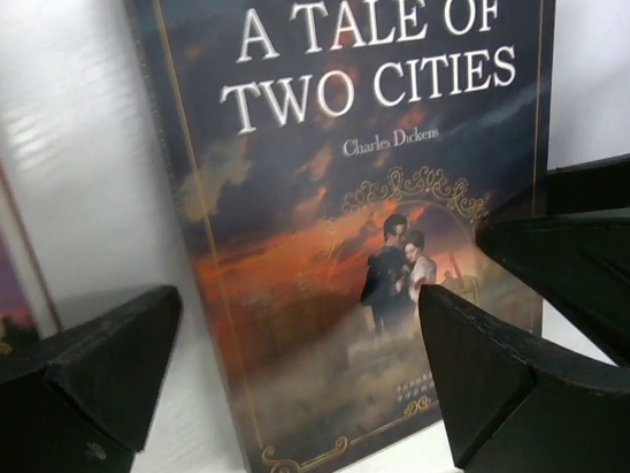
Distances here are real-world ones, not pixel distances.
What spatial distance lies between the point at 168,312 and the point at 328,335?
0.053 meters

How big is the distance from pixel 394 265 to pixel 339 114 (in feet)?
0.184

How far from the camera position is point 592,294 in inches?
6.02

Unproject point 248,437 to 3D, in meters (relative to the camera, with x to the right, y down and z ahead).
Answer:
(-0.022, 0.067, 0.149)

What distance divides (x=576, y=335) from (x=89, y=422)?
0.264 meters

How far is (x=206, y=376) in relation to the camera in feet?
0.529

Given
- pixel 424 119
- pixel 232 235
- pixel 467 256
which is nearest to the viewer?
pixel 232 235

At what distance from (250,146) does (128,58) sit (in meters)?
0.045

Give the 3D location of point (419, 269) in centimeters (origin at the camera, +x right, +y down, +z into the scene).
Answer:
(3.8, 1.2, 16.4)

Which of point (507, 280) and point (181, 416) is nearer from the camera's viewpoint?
point (181, 416)

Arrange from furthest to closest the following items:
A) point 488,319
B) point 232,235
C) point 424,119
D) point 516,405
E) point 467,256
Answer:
point 467,256 → point 424,119 → point 232,235 → point 488,319 → point 516,405

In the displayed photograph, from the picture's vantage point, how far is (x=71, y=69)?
4.87 inches

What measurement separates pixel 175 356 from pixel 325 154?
3.38 inches

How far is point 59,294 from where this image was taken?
13.4 centimetres

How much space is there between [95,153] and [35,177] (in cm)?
1.7

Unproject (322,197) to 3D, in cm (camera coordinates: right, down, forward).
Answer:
(0.2, -1.2, 13.9)

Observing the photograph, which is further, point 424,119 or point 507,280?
point 507,280

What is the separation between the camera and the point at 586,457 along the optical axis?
6.0 cm

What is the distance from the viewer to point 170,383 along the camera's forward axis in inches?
6.14

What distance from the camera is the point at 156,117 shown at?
4.43 inches

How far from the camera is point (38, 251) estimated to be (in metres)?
0.129

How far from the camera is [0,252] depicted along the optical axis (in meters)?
0.104

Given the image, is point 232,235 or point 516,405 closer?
point 516,405
